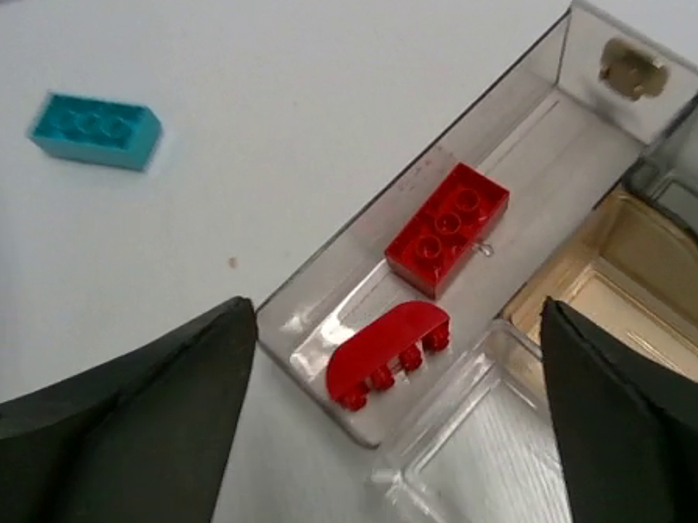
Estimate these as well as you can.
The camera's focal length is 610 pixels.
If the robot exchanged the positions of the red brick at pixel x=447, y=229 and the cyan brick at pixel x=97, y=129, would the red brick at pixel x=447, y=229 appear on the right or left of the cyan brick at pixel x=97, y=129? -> left
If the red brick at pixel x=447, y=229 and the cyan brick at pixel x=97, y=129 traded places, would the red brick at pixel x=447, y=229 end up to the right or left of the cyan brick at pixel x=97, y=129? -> left
